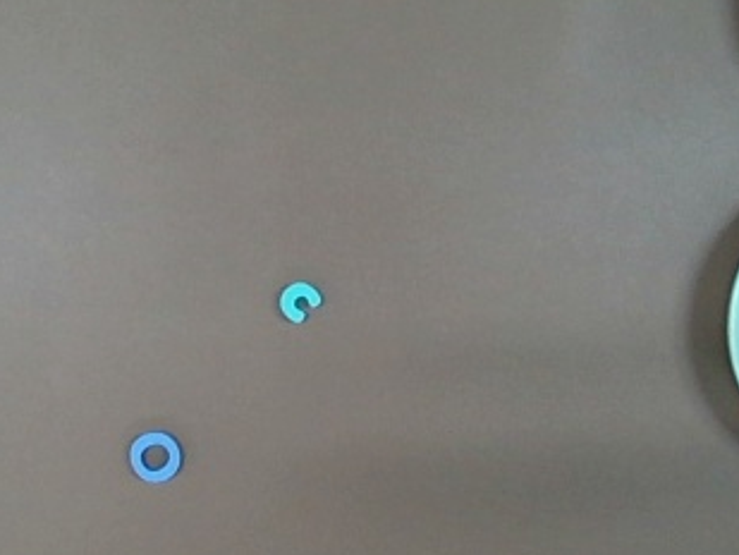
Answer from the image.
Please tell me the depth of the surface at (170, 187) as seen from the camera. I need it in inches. 23.0 inches
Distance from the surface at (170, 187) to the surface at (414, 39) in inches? 7.1 inches
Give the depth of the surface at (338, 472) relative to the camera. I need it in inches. 23.8 inches
